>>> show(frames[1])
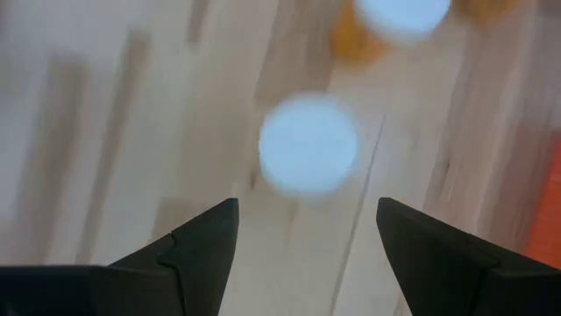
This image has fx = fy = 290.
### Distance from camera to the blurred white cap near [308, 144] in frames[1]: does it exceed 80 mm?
yes

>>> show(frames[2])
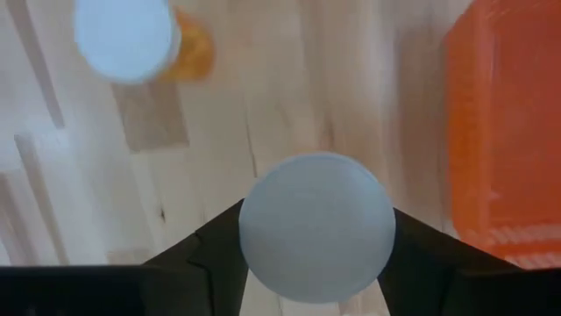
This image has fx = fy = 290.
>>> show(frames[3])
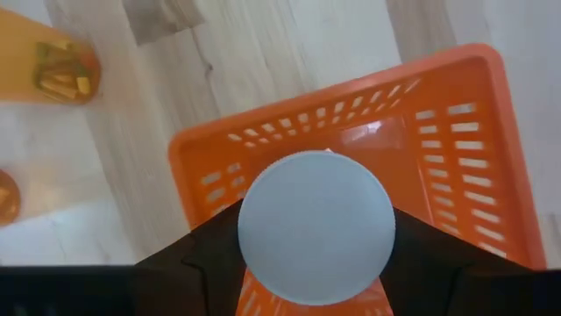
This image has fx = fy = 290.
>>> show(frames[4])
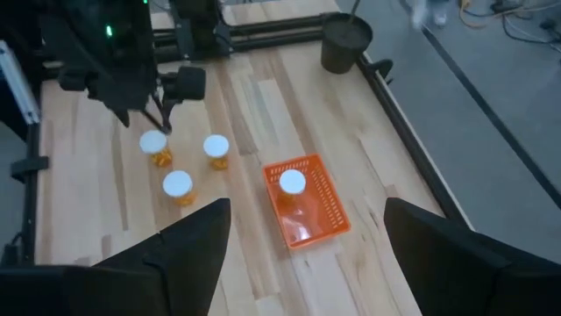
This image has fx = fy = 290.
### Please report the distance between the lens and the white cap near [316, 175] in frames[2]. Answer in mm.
76 mm

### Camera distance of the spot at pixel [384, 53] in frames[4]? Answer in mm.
2088 mm

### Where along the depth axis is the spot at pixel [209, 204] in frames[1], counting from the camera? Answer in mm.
187 mm

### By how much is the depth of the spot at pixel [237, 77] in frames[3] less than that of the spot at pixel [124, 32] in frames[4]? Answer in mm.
147 mm

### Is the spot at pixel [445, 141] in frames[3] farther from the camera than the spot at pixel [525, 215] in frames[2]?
no

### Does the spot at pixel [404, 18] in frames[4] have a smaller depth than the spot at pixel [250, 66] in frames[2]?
no

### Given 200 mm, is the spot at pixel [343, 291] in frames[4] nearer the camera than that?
no

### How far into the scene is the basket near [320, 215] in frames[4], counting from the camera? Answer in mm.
533 mm

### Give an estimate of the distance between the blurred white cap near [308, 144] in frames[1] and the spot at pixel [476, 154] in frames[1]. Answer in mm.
148 mm

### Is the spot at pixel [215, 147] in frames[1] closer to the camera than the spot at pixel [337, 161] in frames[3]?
no

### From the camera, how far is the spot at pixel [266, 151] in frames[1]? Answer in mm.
123 mm

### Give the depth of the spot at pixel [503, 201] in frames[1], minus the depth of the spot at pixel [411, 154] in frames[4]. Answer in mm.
-418 mm

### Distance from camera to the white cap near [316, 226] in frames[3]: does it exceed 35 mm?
yes

